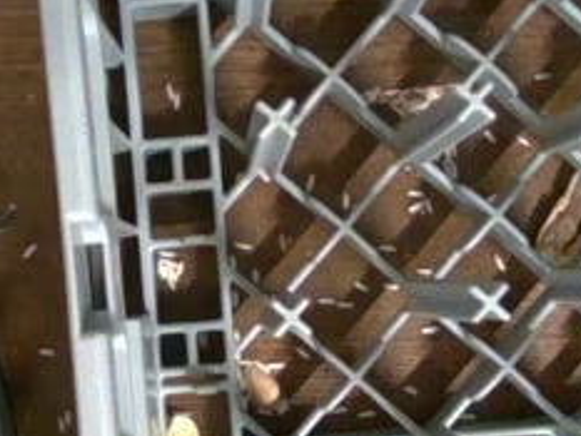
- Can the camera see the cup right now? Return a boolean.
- False
- Compute the norm of the vector from the spot at 420,41 to the rack lattice seen at 522,230.
- 81 mm
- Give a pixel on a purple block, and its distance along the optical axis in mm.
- I can't tell, because I don't see any purple block.
